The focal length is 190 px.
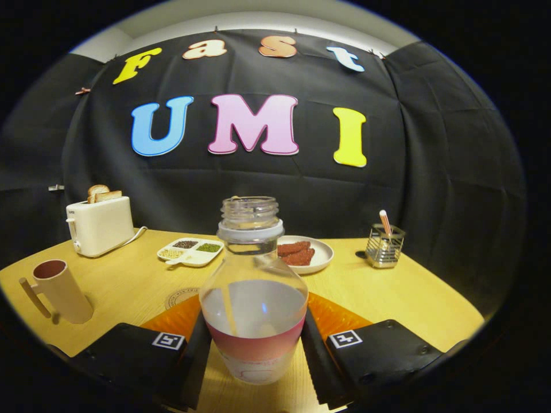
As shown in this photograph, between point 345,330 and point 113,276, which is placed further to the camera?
point 113,276

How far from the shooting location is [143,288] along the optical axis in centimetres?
24.2

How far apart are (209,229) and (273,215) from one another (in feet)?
2.118

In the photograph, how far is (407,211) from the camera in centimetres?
70.8

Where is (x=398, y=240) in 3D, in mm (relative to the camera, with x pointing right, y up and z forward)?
(285, -83, 359)

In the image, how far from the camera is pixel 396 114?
67.5 centimetres

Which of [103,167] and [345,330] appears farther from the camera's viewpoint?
[103,167]

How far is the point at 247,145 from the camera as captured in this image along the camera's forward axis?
25.41 inches

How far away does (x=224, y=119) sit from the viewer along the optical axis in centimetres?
62.3

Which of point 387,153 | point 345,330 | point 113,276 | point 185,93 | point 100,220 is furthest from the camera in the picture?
point 387,153

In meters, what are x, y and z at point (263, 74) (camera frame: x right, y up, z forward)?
(-0.030, 0.645, 0.609)

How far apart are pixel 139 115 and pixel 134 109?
0.220 feet

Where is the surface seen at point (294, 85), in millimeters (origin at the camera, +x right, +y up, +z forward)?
(95, 577, 626)

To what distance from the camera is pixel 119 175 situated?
0.616 m

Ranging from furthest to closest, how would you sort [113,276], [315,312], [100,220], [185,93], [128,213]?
1. [185,93]
2. [128,213]
3. [100,220]
4. [113,276]
5. [315,312]

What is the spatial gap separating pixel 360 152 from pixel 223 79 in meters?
0.667

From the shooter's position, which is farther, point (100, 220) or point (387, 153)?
point (387, 153)

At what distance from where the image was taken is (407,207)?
2.324 ft

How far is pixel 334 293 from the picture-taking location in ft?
0.966

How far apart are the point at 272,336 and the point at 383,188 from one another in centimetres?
80.6

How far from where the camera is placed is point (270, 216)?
0.091 m

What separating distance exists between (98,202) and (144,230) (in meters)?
0.285

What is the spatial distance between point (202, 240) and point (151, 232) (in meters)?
0.260
